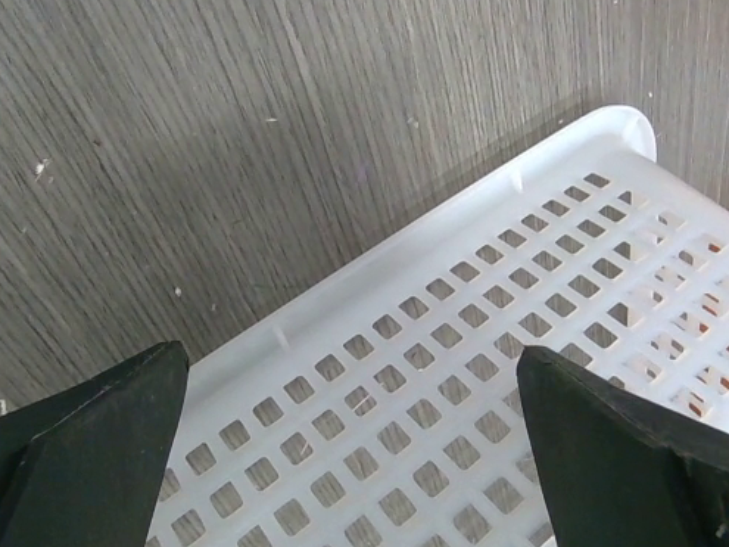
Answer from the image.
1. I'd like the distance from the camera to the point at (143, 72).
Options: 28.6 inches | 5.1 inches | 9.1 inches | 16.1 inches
5.1 inches
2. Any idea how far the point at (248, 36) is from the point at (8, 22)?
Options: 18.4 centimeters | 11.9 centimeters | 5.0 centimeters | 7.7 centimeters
5.0 centimeters
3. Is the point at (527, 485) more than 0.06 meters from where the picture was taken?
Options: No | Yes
Yes
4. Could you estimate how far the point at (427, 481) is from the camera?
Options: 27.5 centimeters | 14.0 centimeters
14.0 centimeters
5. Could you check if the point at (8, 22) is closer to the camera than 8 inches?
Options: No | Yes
Yes
